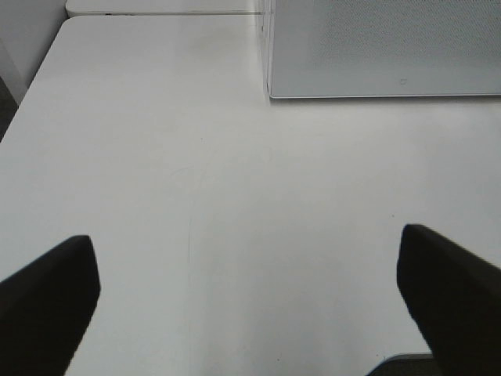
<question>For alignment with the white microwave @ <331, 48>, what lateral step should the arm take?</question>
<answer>0.107 metres to the right, roughly.</answer>
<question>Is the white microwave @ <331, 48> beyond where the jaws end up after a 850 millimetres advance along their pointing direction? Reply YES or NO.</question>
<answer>NO</answer>
